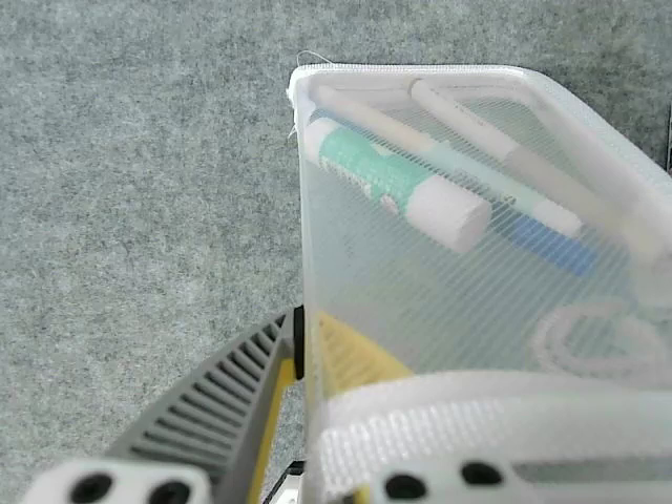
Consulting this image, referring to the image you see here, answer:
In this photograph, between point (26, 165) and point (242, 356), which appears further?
point (26, 165)

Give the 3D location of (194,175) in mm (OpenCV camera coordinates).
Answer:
(-67, -36, 248)

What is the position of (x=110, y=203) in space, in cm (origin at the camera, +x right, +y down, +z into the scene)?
(-11.2, -2.2, 25.0)

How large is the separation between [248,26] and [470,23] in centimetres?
11.0

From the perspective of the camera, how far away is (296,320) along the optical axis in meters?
0.12

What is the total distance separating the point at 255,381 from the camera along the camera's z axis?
10.0 centimetres

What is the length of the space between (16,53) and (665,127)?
0.33 meters

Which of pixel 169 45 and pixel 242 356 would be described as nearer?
pixel 242 356

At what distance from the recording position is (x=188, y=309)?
25.7 cm

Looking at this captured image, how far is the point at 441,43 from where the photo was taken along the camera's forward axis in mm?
238

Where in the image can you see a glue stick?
[399,184]

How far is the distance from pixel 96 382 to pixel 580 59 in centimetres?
30.4

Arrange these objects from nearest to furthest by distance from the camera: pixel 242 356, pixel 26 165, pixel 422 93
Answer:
pixel 242 356, pixel 422 93, pixel 26 165

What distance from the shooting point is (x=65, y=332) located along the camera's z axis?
259 millimetres

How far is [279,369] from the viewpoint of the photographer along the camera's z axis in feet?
0.36

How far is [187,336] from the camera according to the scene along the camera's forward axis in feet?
0.85

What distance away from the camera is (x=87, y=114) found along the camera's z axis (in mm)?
244
